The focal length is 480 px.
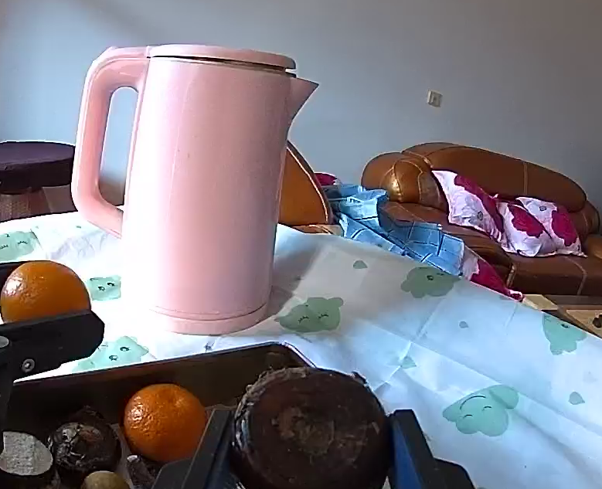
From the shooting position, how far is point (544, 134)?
10.573 ft

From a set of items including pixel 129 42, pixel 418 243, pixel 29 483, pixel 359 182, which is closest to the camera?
pixel 29 483

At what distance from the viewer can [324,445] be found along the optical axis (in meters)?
0.099

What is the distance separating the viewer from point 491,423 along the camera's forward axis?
0.316 metres

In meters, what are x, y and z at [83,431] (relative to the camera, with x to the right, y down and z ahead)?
(-0.110, 0.091, 0.208)

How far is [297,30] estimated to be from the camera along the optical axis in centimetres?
241.8

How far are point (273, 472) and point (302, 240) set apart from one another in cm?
40.6

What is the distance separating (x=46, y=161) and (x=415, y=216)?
5.521ft

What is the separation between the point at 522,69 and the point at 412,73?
95.2 centimetres

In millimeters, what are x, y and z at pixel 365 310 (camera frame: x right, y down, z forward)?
(58, 59, 421)

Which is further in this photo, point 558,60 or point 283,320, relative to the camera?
point 558,60

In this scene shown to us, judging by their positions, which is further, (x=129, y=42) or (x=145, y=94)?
(x=129, y=42)

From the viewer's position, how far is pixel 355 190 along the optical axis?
5.181 ft

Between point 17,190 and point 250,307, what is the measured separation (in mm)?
1758

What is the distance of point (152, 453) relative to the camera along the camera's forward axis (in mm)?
222

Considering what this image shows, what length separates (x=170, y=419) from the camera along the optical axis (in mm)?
228

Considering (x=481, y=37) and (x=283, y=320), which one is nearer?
(x=283, y=320)

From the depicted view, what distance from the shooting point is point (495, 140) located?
10.127 ft

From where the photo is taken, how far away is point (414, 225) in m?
1.671

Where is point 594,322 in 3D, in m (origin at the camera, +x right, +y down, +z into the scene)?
(1.059, 0.254, 1.460)

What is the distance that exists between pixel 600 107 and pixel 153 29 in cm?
349.2

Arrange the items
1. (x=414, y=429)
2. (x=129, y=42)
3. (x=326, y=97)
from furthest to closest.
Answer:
(x=326, y=97)
(x=129, y=42)
(x=414, y=429)

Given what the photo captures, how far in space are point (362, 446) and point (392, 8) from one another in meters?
2.886
